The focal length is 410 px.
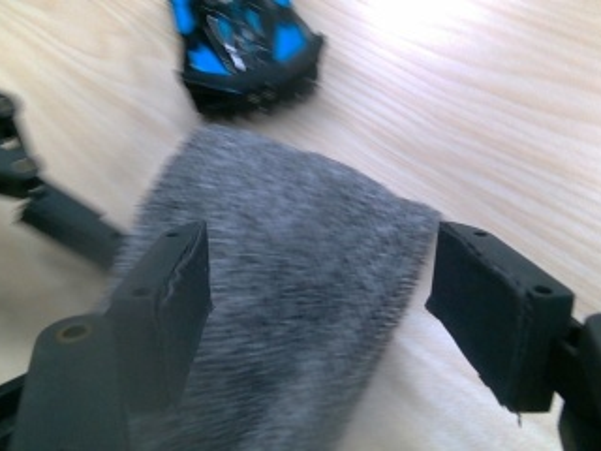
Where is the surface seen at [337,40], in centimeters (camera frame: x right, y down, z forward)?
(2.0, -10.4, 22.9)

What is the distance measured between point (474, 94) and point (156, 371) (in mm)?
193

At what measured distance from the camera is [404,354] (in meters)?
0.143

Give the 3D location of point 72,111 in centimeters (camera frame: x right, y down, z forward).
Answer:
(-12.5, -6.2, 21.7)

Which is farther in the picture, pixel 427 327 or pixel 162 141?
pixel 162 141

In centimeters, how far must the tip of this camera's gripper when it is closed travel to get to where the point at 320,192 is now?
3.5

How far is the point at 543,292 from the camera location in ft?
0.228

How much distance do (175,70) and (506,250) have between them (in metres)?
0.205

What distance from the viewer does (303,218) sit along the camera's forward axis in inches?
5.40

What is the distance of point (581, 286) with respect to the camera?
14.9 cm

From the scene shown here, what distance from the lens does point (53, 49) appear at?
24.7cm

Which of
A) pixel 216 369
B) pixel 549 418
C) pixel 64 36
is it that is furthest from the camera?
pixel 64 36

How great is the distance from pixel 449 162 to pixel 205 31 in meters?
0.131

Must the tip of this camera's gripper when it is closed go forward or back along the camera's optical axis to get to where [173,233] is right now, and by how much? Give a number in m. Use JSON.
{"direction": "back", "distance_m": 0.022}

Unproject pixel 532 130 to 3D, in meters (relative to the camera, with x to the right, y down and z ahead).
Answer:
(0.104, -0.043, 0.186)

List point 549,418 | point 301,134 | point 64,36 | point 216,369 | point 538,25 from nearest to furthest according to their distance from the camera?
point 216,369 < point 549,418 < point 301,134 < point 538,25 < point 64,36

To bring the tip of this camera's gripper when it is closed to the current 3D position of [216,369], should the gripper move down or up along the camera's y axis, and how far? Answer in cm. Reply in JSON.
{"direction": "down", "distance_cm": 3.2}

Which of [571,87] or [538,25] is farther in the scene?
[538,25]

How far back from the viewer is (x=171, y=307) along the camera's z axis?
0.070 meters

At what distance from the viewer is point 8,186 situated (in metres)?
0.125

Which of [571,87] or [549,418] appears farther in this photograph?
[571,87]

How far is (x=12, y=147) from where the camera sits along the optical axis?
13.0 centimetres

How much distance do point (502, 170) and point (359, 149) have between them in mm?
61

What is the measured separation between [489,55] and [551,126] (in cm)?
5.3

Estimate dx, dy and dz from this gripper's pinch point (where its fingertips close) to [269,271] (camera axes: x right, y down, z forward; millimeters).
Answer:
(-15, 8, 16)

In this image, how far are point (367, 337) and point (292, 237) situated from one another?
0.129ft

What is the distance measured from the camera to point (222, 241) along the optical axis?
0.125 metres
